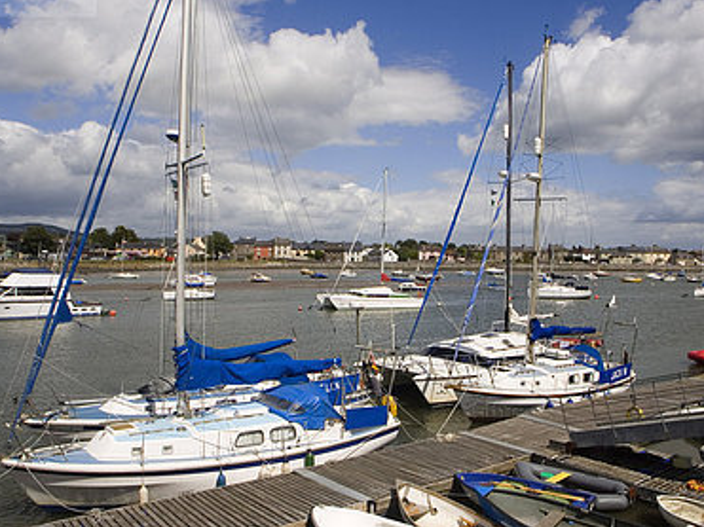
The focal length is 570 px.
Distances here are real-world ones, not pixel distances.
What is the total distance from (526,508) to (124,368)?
32598 mm

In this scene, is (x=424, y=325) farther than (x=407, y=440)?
Yes

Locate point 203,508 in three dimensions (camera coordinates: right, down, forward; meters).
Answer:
(-3.74, 6.28, 14.83)

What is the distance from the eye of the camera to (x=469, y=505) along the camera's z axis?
1600 cm

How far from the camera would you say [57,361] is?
141 ft

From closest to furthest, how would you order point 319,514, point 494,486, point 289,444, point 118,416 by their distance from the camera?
point 319,514 → point 494,486 → point 289,444 → point 118,416

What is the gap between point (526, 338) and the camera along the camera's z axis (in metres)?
29.7

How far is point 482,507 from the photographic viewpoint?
49.6ft

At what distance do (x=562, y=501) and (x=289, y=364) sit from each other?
13.3 metres

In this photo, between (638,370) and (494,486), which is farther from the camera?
(638,370)

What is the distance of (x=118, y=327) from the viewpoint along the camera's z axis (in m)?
62.4

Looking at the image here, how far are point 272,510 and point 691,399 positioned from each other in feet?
66.6

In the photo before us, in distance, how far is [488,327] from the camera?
61945 millimetres

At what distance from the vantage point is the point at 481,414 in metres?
25.9

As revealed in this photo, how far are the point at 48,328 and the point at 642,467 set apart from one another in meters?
20.2

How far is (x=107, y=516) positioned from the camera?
14.4 m

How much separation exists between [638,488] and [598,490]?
1245 mm

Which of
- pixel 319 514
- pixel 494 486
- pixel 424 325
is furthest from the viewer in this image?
pixel 424 325

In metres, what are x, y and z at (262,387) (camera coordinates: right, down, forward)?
(-3.65, 5.17, 23.95)

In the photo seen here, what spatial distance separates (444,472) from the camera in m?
17.1

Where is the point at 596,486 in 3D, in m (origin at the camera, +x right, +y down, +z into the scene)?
(7.19, 6.53, 16.42)

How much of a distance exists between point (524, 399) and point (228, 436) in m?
14.1

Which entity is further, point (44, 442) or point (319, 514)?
point (44, 442)
